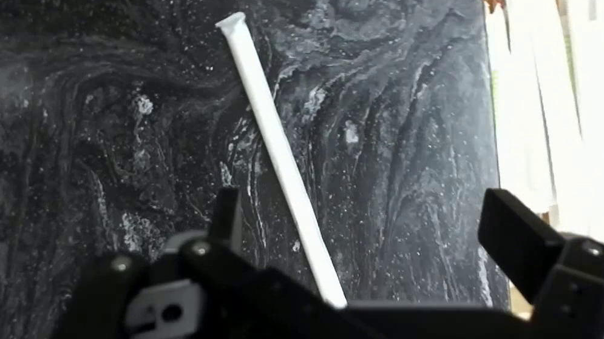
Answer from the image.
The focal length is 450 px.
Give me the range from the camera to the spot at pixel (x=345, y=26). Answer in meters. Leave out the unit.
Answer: 0.32
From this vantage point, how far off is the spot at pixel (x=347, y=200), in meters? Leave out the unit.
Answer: 0.34
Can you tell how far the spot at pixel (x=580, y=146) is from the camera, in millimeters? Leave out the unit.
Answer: 452
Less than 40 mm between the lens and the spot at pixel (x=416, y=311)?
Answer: No
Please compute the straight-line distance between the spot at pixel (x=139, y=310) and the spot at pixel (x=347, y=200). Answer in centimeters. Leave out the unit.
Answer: 25
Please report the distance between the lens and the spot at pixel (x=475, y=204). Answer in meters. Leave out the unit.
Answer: 0.34
